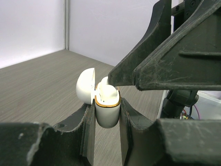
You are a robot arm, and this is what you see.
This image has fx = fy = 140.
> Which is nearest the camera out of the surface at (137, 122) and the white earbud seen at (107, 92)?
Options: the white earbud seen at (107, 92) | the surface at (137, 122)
the surface at (137, 122)
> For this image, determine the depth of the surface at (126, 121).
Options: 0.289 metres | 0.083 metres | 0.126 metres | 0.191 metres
0.083 metres
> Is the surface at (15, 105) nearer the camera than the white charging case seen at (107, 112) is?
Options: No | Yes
No
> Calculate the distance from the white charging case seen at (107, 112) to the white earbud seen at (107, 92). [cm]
1.7 centimetres.
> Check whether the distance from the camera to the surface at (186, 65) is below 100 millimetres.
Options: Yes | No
Yes
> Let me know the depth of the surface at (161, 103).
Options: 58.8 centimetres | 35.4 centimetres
58.8 centimetres
